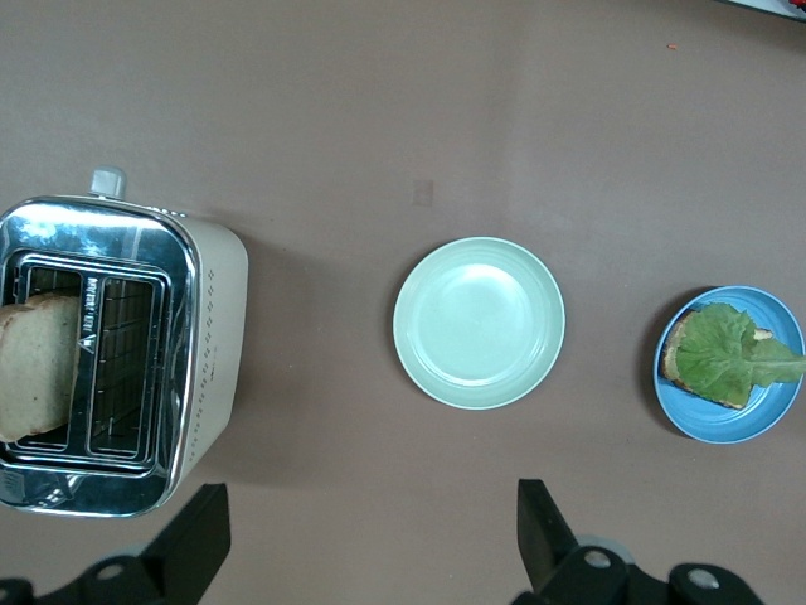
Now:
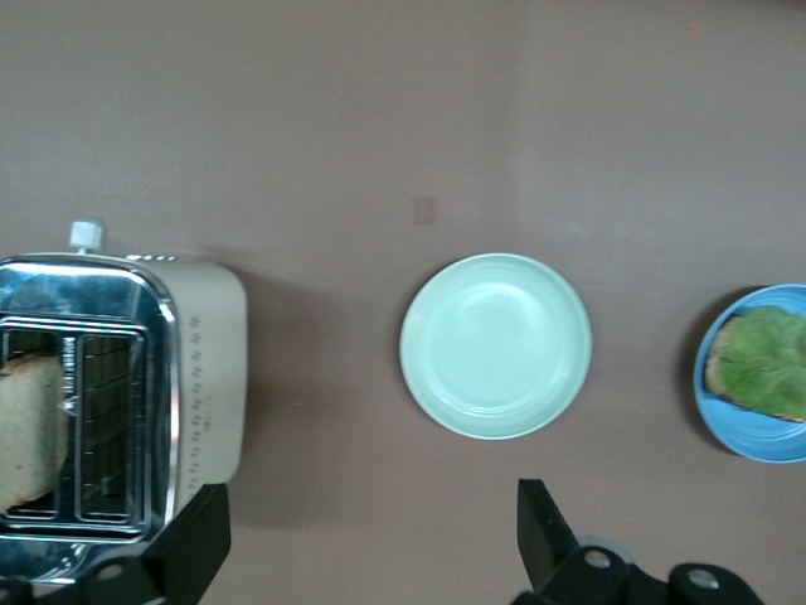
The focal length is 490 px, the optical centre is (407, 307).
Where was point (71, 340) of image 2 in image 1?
[94, 281]
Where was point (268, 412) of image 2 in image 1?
[261, 373]
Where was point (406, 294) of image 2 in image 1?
[400, 269]
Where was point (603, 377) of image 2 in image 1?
[574, 359]
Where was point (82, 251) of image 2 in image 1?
[104, 198]
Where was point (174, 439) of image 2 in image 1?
[187, 382]
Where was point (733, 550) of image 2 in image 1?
[674, 520]
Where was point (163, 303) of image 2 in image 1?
[187, 252]
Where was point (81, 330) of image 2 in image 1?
[105, 272]
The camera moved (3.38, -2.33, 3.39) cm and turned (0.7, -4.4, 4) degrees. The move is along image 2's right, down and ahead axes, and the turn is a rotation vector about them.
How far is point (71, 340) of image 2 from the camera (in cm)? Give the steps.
Match in image 1: (94, 281)
Lens distortion: small
Corrected for the turn = (94, 281) rotated by (-0.7, 4.4, -4) degrees = (144, 308)
Shift in x = 144 - 71 = 73 px
Pixels from centre = 144 - 407 = -263 px
Depth = (focal length * move right - pixels from centre * move ahead) / shift = (490 * 3.38 - (-263) * 3.39) / 73 = (1656.2 - (-891.57)) / 73 = 2547.77 / 73 = 34.9 cm
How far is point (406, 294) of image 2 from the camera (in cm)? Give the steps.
Match in image 1: (400, 269)
Lens distortion: small
Corrected for the turn = (400, 269) rotated by (-0.7, 4.4, -4) degrees = (435, 274)
Shift in x = 435 - 406 = 29 px
Pixels from centre = 435 - 407 = 28 px
Depth = (focal length * move right - pixels from centre * move ahead) / shift = (490 * 3.38 - 28 * 3.39) / 29 = (1656.2 - 94.92) / 29 = 1561.28 / 29 = 53.8 cm
